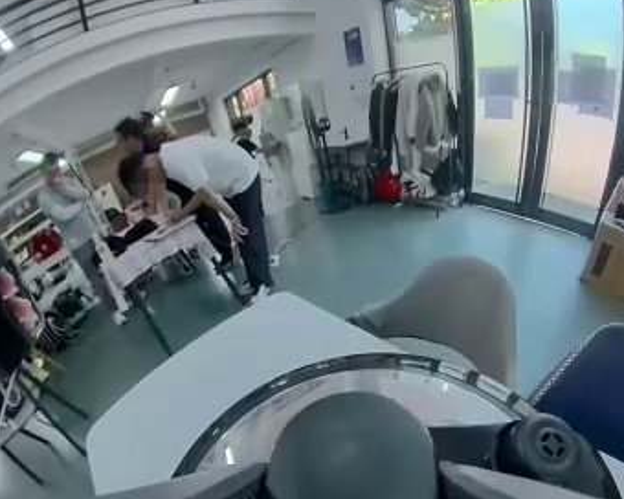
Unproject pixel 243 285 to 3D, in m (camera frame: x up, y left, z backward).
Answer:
(-0.304, 0.619, -2.482)

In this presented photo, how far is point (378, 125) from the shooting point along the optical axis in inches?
139.33

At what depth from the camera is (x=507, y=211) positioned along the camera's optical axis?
3004 millimetres

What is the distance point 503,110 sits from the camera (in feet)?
8.82

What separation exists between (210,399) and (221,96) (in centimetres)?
741.5

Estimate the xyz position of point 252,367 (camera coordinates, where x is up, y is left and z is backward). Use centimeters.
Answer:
(-24.6, 13.4, -55.5)

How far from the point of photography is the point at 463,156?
323.8cm

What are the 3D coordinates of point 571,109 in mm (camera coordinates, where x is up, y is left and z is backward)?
(1570, -2389, -2030)

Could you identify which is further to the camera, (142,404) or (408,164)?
(408,164)

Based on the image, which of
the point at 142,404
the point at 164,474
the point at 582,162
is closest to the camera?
the point at 164,474

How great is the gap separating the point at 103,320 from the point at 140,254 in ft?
6.54

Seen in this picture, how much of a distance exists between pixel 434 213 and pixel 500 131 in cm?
126.1

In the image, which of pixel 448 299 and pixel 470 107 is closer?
pixel 448 299

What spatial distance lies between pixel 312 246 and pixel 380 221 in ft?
3.09

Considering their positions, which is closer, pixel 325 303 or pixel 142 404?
pixel 142 404

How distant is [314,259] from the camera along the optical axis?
294.7 centimetres

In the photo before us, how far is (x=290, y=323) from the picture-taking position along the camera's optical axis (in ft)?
2.15

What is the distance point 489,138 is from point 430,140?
0.76 meters

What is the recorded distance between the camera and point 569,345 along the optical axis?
124.0 cm

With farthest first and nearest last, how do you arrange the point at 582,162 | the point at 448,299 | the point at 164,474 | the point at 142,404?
the point at 582,162 → the point at 448,299 → the point at 142,404 → the point at 164,474

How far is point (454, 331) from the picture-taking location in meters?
0.70

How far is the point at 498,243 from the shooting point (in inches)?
96.35

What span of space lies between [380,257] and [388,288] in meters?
0.55
